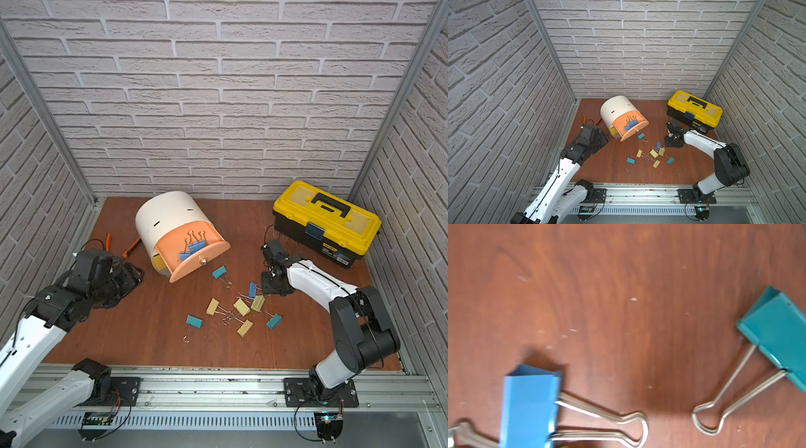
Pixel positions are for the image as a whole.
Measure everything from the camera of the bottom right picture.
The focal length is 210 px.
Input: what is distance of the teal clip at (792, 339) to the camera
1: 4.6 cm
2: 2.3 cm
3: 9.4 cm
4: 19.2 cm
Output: 3
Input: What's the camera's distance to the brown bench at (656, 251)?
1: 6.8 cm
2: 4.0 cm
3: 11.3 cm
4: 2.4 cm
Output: 3
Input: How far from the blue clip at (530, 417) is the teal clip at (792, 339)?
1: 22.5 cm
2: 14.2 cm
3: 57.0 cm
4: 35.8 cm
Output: 2
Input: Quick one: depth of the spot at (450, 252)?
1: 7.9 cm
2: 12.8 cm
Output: 2
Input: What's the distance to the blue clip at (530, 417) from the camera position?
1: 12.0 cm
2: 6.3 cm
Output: 1
